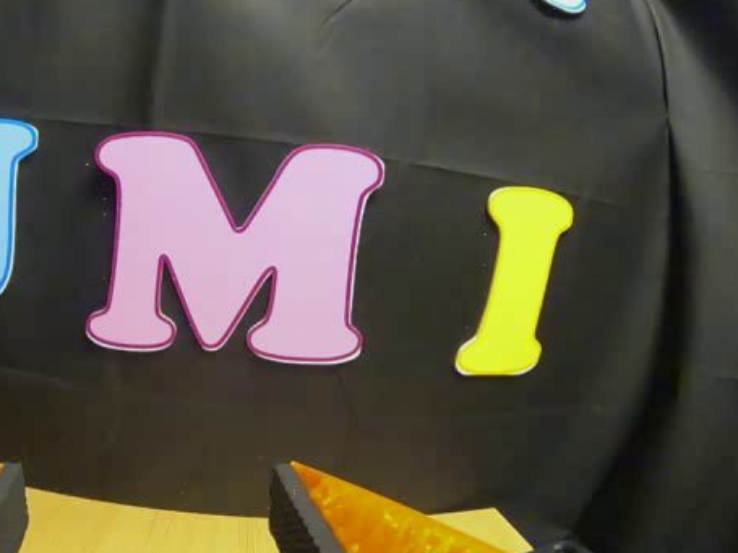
Prompt: From where this photo was taken, how far away is the spot at [510, 338], in millimeters? Just the number.
Response: 738

Prompt: The spot at [260, 161]: more than 400 mm from the lens or not? (Y/N)
Response: Y.

Prompt: Along the camera's depth axis, how much farther is the spot at [485, 464] than the spot at [239, 552], in millimeters? Just the number.
Response: 181

Prompt: From the camera's point of view, is the spot at [469, 221] more than 1000 mm away? (Y/N)
Response: N.

Prompt: From the camera, how far is the spot at [339, 266], in millimeters? Just the number.
Response: 636

Prompt: Checking: how far is the spot at [339, 266] from the spot at [239, 552], in millimeters? Just the number.
Response: 446

